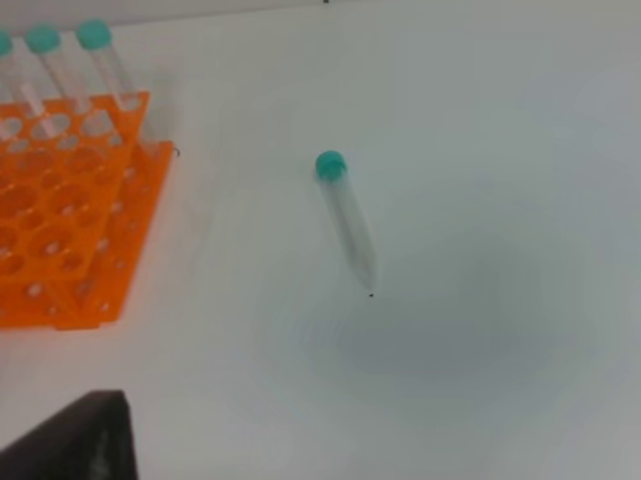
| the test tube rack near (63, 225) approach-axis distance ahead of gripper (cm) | 34.0 |
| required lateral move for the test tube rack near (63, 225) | left |
